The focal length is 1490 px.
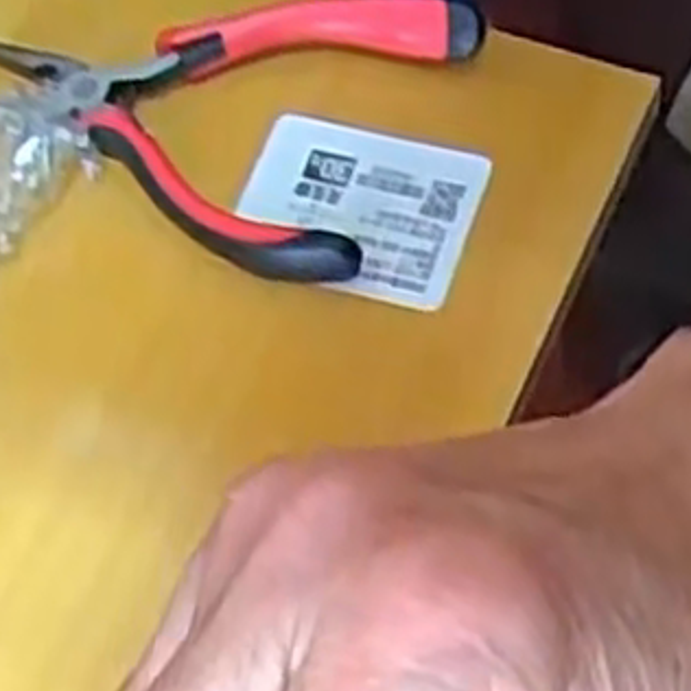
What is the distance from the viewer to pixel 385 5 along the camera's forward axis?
15.59 inches

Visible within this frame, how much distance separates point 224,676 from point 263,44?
0.858 ft

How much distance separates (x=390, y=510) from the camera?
0.563ft

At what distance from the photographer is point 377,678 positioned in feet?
0.523

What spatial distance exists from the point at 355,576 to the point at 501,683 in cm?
2.0

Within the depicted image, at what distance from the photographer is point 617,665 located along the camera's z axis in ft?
0.566

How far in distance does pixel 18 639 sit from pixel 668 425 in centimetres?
17.4

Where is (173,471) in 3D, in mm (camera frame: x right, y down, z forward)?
(-40, 30, 353)

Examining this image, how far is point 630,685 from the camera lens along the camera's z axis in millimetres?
174

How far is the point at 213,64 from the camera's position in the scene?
40.4 cm

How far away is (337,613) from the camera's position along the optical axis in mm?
166

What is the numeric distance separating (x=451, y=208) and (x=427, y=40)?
4.8cm

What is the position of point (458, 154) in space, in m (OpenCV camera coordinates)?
(0.029, -0.049, 0.388)

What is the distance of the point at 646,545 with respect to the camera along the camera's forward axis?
18.5 centimetres

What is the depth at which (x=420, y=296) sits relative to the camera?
0.371 m

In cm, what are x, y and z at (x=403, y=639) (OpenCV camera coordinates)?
(0.6, 3.2, 15.9)
